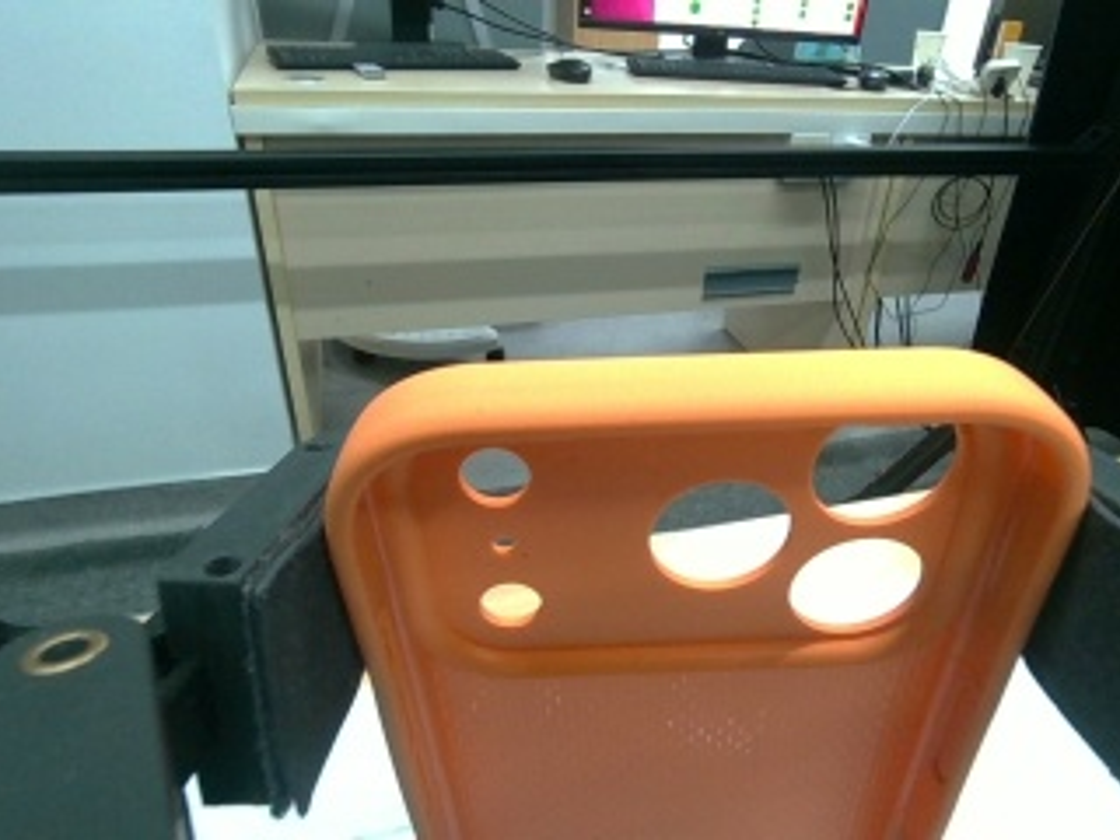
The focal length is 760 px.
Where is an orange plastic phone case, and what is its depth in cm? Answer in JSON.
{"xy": [631, 694], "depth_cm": 9.4}
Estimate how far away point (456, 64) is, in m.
1.39
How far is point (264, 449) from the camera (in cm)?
141.8
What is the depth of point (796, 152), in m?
1.08
